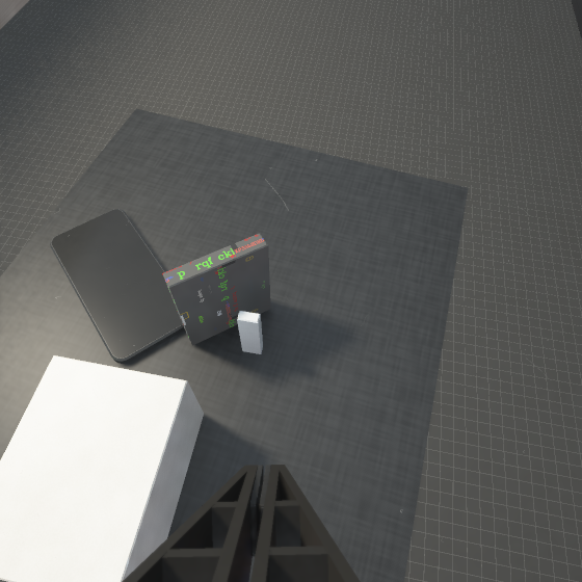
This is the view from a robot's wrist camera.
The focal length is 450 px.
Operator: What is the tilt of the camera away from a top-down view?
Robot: ~32°
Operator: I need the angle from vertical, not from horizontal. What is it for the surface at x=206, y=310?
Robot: ~0°
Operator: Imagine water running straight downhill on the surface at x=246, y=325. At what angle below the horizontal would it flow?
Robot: ~89°
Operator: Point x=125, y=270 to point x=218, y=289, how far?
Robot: ~11.8cm
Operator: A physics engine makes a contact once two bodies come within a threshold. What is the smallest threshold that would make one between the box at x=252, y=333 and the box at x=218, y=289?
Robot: ~1.8cm
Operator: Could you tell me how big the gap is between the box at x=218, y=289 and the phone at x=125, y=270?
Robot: ~0.3cm
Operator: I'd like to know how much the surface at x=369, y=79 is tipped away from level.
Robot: ~0°
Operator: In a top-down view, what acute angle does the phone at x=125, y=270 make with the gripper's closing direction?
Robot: ~55°
